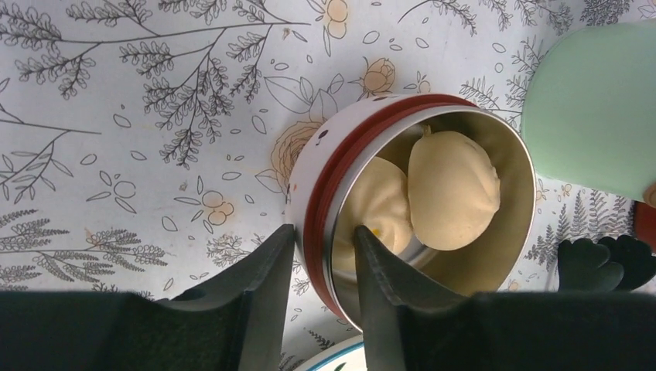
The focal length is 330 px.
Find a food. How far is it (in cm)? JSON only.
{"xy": [454, 193], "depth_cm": 14.2}
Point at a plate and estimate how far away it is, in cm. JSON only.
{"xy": [343, 357], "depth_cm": 20.6}
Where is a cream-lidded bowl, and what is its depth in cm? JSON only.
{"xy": [372, 129], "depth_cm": 12.3}
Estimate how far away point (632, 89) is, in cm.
16.6
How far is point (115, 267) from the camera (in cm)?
15.1
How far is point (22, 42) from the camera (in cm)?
11.7
